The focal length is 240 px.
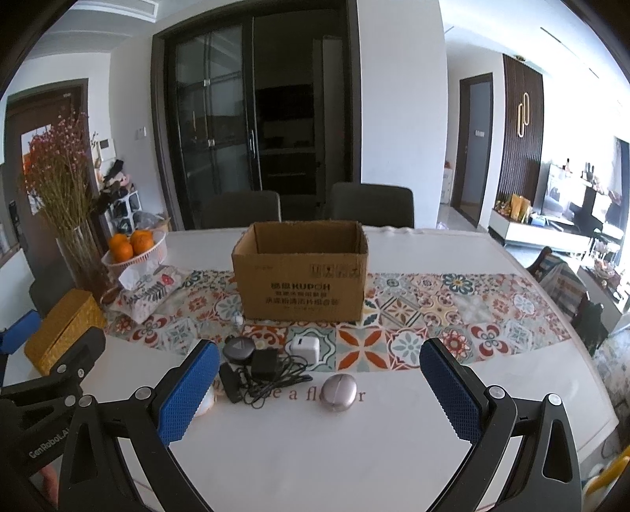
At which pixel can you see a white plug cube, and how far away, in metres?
(302,347), 0.366 metres

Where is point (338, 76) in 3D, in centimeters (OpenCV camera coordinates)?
(14.4, -138.9, 132.3)

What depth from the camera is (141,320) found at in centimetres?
43.0

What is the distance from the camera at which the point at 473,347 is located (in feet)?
1.264

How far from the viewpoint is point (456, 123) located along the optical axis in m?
2.752

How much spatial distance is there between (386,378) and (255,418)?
0.214 m

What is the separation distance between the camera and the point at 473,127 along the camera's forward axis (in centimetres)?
268.0

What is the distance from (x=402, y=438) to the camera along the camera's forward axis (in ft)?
0.869

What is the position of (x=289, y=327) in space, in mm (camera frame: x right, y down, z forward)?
(-55, 108, 460)

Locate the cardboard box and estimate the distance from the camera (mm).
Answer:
[301, 272], 401 mm

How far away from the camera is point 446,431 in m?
0.261

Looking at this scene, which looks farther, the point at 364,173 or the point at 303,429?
the point at 364,173

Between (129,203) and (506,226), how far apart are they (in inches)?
142.74

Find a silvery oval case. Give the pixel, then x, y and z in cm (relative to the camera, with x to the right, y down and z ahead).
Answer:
(339, 392), at (2.9, 17.1, 31.3)

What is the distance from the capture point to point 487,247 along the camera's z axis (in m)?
0.718

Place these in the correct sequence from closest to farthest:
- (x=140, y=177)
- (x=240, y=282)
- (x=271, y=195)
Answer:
1. (x=240, y=282)
2. (x=271, y=195)
3. (x=140, y=177)

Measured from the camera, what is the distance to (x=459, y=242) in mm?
754

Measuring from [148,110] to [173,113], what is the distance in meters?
0.237

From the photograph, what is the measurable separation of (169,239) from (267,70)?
164.1cm

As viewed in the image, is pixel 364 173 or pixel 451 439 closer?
pixel 451 439
